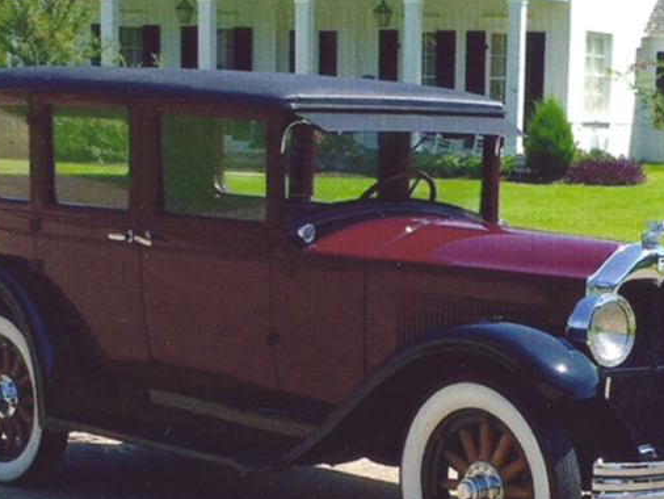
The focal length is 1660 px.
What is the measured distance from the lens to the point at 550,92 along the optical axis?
102ft

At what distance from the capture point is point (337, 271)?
6050 millimetres

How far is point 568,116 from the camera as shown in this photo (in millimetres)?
30805

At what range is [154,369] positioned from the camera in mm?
6769

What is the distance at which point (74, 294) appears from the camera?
699cm

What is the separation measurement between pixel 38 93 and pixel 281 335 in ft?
5.55

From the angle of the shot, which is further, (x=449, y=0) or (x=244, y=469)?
(x=449, y=0)

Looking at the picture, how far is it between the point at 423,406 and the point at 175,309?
4.71 feet

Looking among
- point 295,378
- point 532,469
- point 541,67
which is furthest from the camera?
point 541,67

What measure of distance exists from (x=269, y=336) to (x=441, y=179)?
104 cm

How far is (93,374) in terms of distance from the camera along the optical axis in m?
6.94

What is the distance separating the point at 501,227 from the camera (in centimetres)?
642

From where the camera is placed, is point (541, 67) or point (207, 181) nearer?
point (207, 181)

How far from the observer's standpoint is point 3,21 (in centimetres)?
1823

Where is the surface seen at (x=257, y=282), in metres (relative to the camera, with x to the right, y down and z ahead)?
(-0.28, 0.13, 6.30)

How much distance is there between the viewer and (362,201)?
6.52 meters

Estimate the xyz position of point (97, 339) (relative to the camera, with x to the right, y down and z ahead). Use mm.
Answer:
(-979, 376, 6956)

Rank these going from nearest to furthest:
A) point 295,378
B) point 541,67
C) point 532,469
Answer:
point 532,469
point 295,378
point 541,67

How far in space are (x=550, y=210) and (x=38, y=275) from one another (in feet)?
51.5

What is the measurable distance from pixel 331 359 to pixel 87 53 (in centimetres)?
1323

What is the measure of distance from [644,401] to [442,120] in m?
1.55

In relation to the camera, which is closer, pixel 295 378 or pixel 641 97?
pixel 295 378

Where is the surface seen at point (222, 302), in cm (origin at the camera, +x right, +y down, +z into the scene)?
(-42, 21, 644)
